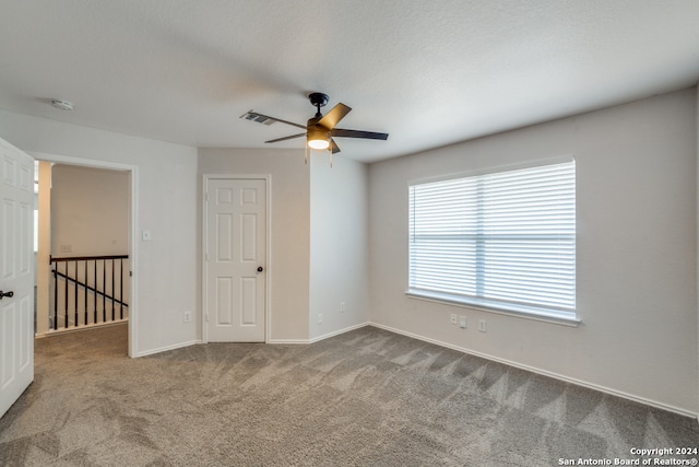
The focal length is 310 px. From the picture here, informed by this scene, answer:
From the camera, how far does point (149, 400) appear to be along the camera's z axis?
2529 mm

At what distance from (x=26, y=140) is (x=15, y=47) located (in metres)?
1.44

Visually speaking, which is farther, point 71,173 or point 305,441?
point 71,173

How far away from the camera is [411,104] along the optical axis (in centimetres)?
264

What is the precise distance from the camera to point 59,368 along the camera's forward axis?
124 inches

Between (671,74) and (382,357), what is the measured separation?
336 centimetres

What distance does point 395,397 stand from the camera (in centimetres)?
262

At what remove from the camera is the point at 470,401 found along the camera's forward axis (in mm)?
2555

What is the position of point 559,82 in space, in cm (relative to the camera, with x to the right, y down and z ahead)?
(152, -109, 227)

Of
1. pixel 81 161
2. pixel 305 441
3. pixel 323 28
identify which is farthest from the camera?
pixel 81 161

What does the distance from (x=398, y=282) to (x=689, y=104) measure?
323cm

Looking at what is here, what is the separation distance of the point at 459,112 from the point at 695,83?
161 cm

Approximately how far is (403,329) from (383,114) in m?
2.84

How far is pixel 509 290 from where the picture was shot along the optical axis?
10.9 feet

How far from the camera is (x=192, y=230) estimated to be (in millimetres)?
3883

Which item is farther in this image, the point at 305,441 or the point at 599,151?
the point at 599,151

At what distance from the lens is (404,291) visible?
4289 mm

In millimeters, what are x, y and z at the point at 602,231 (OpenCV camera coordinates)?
(2190, -19, 2717)

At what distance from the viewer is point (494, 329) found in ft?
11.1

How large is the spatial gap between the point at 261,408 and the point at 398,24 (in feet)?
8.95

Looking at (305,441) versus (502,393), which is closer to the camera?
(305,441)

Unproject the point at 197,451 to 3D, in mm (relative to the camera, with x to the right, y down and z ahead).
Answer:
(-948, 1353, 1952)

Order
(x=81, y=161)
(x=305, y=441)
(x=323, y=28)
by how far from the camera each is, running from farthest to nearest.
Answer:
(x=81, y=161)
(x=305, y=441)
(x=323, y=28)
